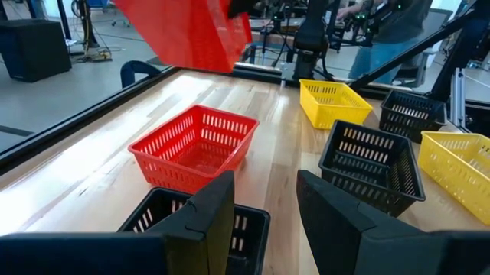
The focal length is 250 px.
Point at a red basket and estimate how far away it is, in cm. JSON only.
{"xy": [196, 146], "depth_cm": 40.0}
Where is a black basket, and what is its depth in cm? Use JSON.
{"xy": [412, 117], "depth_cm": 48.6}
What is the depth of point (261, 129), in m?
0.47
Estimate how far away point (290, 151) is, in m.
0.42
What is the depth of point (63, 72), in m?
3.23
